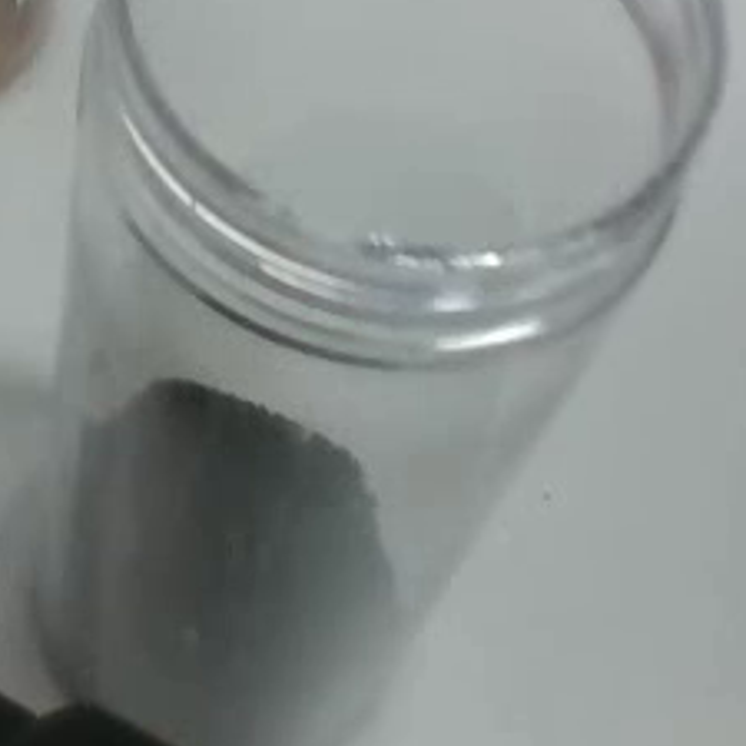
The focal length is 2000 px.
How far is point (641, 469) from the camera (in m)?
0.367
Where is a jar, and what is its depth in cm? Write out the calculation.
Pixel: (402, 74)
Edge pixels: (77, 170), (584, 357)
Size in the image = √((584 - 77)² + (357 - 170)²) = 540 px
Actual size ≈ 5.6 cm
Distance from the camera = focal length × actual size / size in the image = 2000 × 5.6 / 540 = 20.7 cm
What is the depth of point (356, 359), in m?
0.198
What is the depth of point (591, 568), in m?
0.357
